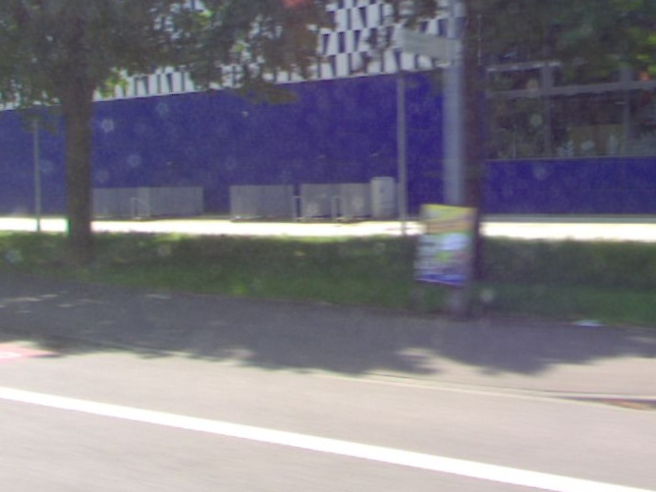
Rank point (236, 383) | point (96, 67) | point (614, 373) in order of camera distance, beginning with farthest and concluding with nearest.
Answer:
point (96, 67), point (236, 383), point (614, 373)

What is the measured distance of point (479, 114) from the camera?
15026mm

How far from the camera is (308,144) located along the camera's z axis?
118 ft

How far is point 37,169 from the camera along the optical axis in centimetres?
4658

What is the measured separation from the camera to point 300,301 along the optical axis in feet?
43.3

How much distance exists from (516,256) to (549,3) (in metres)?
7.66

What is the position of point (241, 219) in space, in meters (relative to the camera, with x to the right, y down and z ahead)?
(-2.90, -0.89, 34.06)

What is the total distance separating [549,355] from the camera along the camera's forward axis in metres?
8.90

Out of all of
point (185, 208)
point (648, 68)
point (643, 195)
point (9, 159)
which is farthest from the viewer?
point (9, 159)

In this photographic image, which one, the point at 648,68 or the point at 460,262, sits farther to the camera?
the point at 648,68

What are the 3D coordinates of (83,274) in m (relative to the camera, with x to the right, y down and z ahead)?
(-4.46, 0.48, 18.74)

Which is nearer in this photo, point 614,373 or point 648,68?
point 614,373

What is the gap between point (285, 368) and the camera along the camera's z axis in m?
9.34

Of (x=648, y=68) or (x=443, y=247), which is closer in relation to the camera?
(x=443, y=247)

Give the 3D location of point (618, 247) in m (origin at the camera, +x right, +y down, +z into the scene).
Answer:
(5.85, 0.06, 18.86)

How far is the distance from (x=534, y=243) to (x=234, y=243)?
8.18 meters

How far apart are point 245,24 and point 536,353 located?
8217 millimetres

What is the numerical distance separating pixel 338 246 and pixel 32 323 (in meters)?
10.4

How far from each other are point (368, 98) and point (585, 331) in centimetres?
2486

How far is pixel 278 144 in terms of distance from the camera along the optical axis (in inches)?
1452

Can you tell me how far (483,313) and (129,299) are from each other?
5.98 meters

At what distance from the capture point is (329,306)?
12595 millimetres

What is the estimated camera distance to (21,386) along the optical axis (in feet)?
28.5
